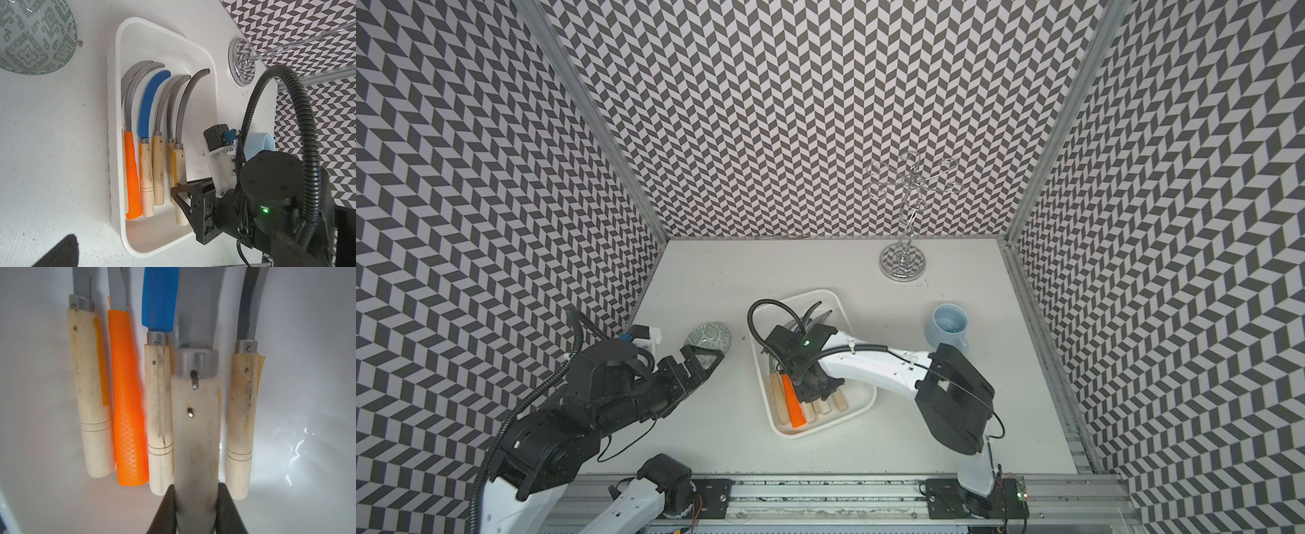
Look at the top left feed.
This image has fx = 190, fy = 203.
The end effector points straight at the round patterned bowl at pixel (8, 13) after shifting 8 inches to the left and 4 inches up.
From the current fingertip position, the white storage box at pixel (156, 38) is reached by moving 0 inches to the left, 2 inches up and 13 inches forward.
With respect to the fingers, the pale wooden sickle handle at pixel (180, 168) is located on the right.
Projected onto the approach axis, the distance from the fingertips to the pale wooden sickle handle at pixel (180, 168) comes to 10 inches.
